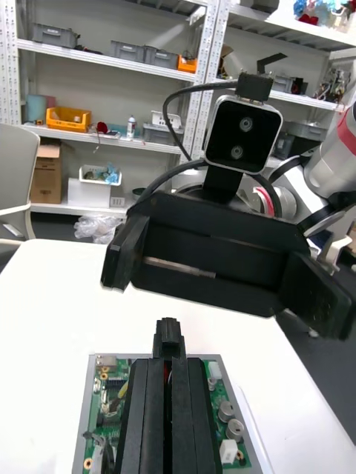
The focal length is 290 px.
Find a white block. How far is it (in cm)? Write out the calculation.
Position in the image: (228, 449)
Endpoints: (228, 439), (228, 463)
Apparent size = 463 - 439 = 24 px
Actual size ≈ 2.4 cm
Depth = focal length * actual size / apparent size = 290 * 2.4 / 24 = 29.0 cm
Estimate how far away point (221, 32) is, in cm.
224.4
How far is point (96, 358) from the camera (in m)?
0.390
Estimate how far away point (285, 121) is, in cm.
302.9
